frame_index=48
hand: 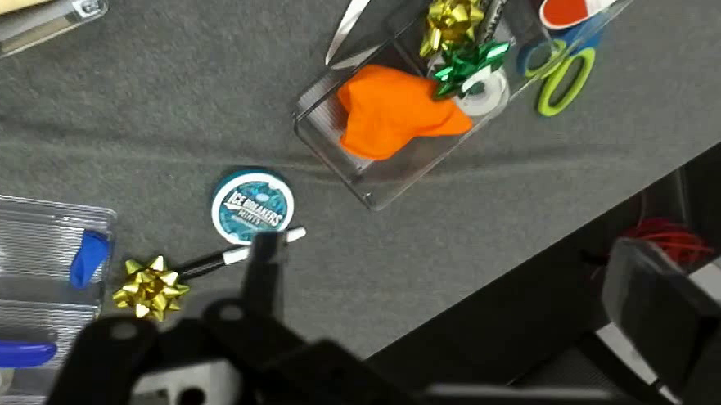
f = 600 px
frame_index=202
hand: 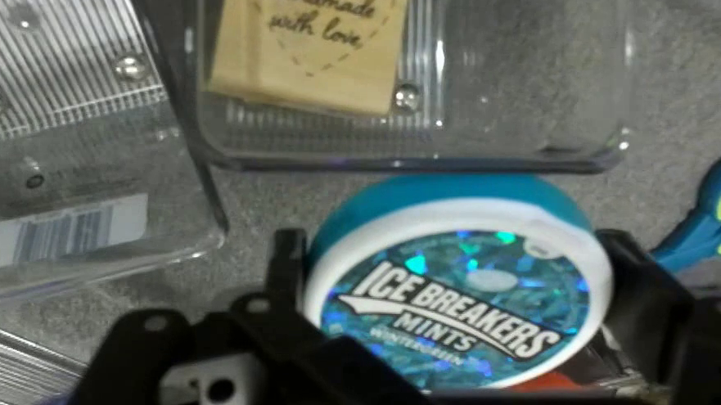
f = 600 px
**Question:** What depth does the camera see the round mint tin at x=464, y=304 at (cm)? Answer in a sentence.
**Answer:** The round mint tin at x=464, y=304 appears at a camera distance of 14.7 cm.

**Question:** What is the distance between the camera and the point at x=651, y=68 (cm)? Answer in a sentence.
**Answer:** The camera is separated from the point at x=651, y=68 by 26.9 cm.

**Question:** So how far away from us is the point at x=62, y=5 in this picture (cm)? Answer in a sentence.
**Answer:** From the look of it, the point at x=62, y=5 is 19.1 cm from the camera.

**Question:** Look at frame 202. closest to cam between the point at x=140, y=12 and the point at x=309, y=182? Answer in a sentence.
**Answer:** Of the point at x=140, y=12 and the point at x=309, y=182, the one in front from the camera's view is the point at x=140, y=12.

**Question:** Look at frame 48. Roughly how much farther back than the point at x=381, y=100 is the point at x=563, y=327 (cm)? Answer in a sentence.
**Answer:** The distance from the camera to the point at x=563, y=327 exceeds that to the point at x=381, y=100 by 154.6 cm.

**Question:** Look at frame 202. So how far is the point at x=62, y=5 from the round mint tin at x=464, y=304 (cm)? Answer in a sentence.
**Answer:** The segment joining the point at x=62, y=5 and the round mint tin at x=464, y=304 has a length of 15.7 cm.

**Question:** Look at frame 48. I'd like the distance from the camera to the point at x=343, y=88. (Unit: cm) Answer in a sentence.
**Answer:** The distance from the camera to the point at x=343, y=88 is 52.1 cm.

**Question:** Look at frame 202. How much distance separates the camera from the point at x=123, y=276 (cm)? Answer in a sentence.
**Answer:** Looking through the camera, the point at x=123, y=276 is about 27.5 cm away.

